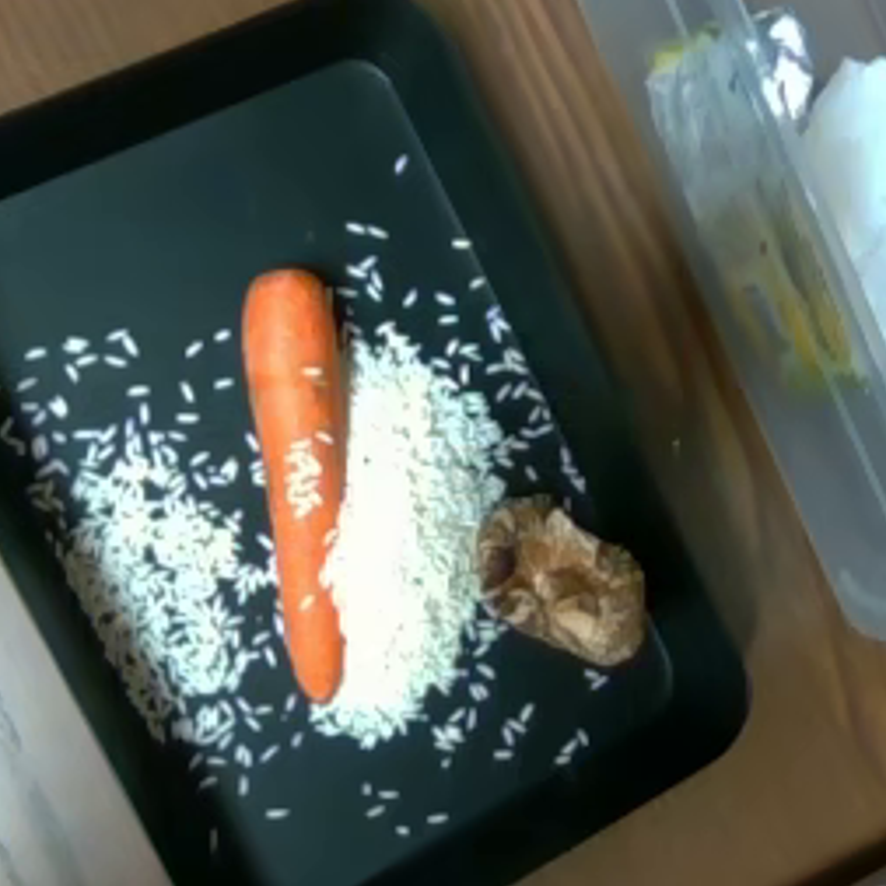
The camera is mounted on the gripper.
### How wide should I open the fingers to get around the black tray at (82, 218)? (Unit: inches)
7.7 in.

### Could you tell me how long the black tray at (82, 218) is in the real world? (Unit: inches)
11.2 in.

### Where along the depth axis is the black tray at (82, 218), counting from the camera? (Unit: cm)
36.4 cm.

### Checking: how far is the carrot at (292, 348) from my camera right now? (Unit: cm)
35.3 cm.

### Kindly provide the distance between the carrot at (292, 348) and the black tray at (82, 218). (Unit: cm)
8.2 cm.

